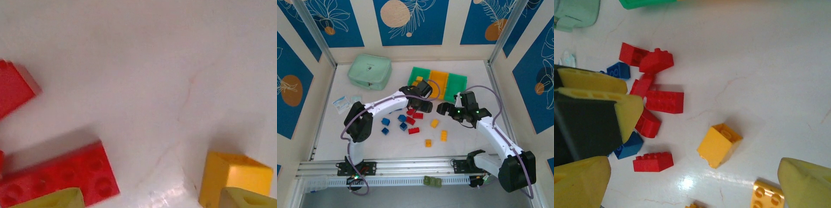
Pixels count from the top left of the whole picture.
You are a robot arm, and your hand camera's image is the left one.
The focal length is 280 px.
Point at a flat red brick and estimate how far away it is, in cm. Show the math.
Location: (57, 173)
Endpoints: (0, 206), (111, 167)
Span in pixels = √((111 - 0)² + (206 - 167)²) = 118 px
Physical span ≈ 6.3 cm
Depth = focal length · physical span / span in pixels = 280 · 6.3 / 118 = 14.9 cm
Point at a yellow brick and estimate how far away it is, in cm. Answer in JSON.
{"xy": [235, 177], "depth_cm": 16.9}
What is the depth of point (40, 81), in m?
0.169
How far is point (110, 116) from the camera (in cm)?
18.1
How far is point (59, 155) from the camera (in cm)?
17.5
